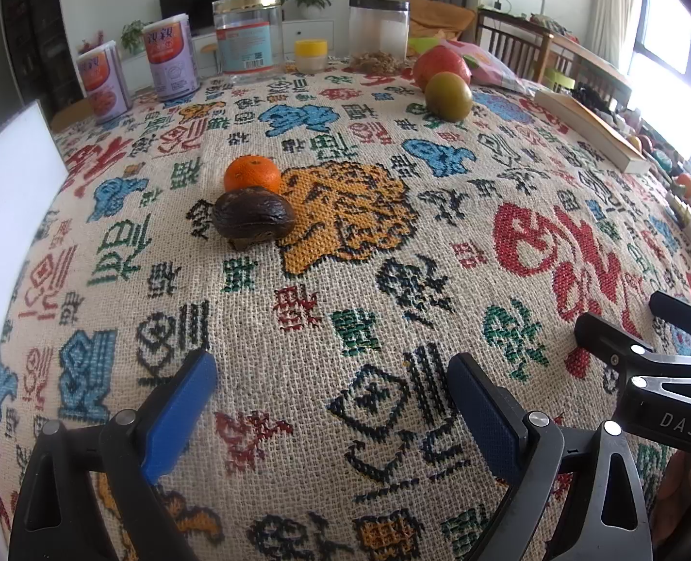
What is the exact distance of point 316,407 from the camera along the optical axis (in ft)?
0.34

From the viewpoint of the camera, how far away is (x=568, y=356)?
0.383ft

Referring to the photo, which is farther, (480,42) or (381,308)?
(480,42)

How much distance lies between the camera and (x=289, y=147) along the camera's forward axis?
0.678 feet

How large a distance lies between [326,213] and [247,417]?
11.2 centimetres

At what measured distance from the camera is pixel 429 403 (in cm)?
10.7

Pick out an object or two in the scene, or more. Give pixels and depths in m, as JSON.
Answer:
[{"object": "small orange tangerine", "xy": [252, 174], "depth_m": 0.151}, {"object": "dark brown wrinkled fruit", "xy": [253, 213], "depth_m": 0.127}, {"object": "small yellow-lidded pot", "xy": [311, 54], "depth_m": 0.315}]

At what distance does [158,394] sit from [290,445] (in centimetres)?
5.0

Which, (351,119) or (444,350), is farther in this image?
(351,119)

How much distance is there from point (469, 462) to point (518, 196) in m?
0.17

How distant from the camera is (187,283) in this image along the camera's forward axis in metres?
0.13

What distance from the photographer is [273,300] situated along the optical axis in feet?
0.43

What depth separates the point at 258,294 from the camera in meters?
0.13

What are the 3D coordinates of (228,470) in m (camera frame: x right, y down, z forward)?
(-0.042, 0.070, 0.087)

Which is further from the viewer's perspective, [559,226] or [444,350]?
[559,226]

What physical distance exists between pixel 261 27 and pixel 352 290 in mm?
349

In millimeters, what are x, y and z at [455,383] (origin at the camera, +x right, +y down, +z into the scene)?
(42, 39, 103)

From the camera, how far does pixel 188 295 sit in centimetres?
12.8
